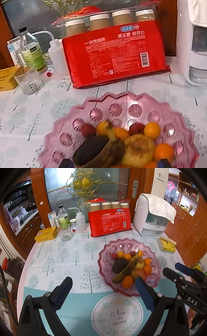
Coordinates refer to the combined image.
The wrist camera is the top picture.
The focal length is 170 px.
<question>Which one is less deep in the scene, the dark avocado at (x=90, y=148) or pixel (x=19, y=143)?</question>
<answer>The dark avocado at (x=90, y=148)</answer>
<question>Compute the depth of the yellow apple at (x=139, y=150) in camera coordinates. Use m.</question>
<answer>0.266 meters</answer>
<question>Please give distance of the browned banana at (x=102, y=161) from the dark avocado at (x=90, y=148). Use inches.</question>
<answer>1.7 inches</answer>
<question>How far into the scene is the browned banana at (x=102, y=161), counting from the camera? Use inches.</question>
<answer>10.0 inches</answer>
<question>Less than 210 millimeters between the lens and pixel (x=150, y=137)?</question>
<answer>No</answer>
